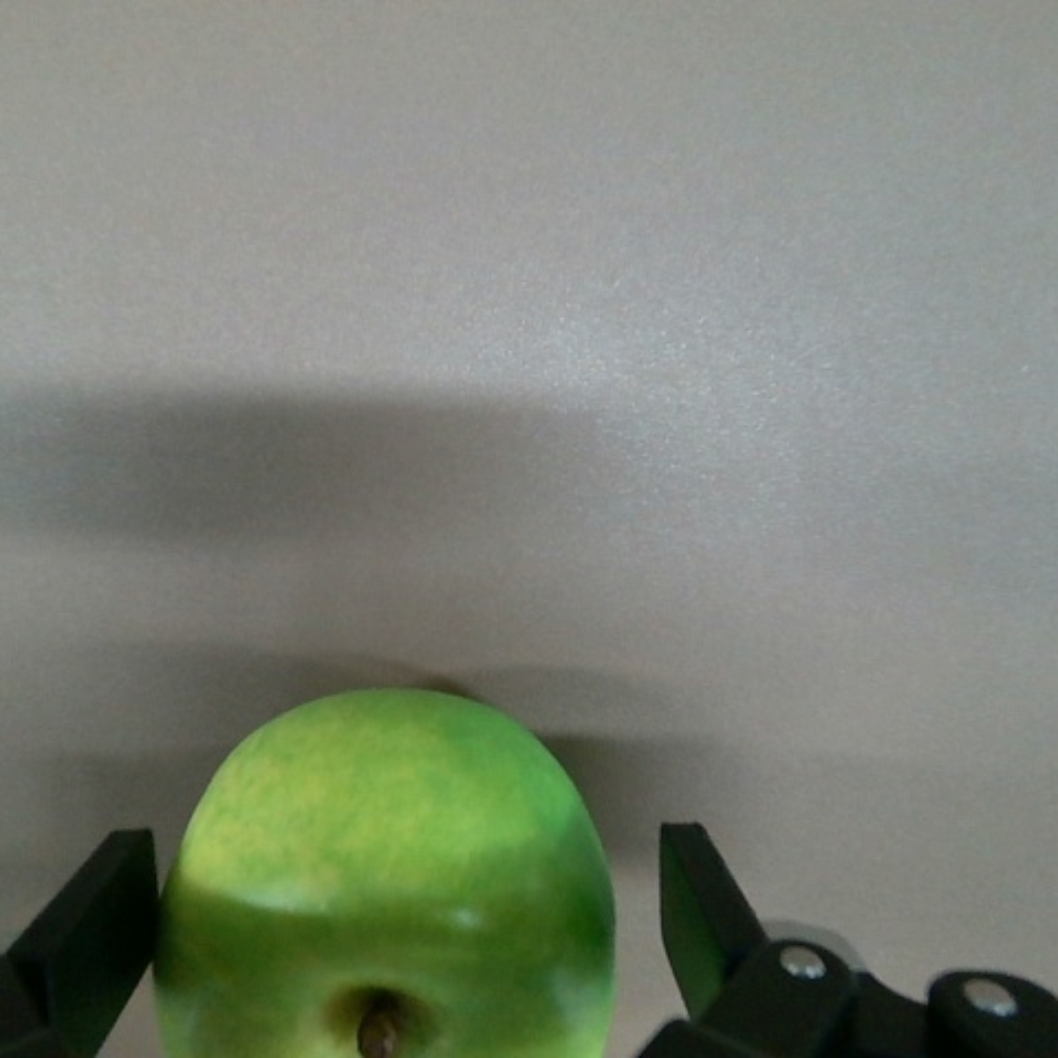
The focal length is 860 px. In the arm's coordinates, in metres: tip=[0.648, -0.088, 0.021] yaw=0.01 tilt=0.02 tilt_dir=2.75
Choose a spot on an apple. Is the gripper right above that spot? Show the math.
Apple: at (389, 887)
Going straight down, the gripper lands at: (409, 842)
Error right in the picture ≈ 0.000 m
Error up in the picture ≈ 0.012 m (as if seen from straight overhead; perspective puts the point's pixel below the landing spot)
Picture right, in the arm's axes = (cos(yaw), sin(yaw)) = (cos(0.01), sin(0.01)) = (1.000, 0.010)
Picture up, in the arm's axes = (-sin(yaw), cos(yaw)) = (-0.010, 1.000)
Move = error right × picture right + error up × picture up = 0.000 × (1.000, 0.010) + 0.012 × (-0.010, 1.000) = (0.000, 0.012) m
Target = tip + move = (0.648, -0.088) + (0.000, 0.012) = (0.648, -0.076) m
Distance to move = √(0.000² + 0.012²) = 0.012 m
Lined up (within 0.02 m)? 0.012 < 0.02, so yes
